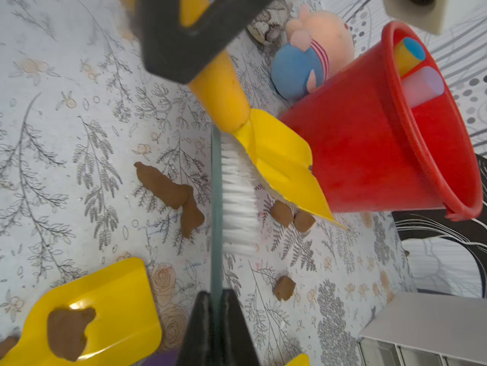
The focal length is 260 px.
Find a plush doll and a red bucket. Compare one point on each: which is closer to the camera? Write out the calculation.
Plush doll: at (316, 52), depth ~ 37.9 cm
Red bucket: at (392, 154), depth ~ 24.2 cm
Depths: 24.2 < 37.9
Closer to the camera: red bucket
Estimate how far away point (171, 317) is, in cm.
23.6
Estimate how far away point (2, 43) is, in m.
0.215
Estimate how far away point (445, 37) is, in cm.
49.8
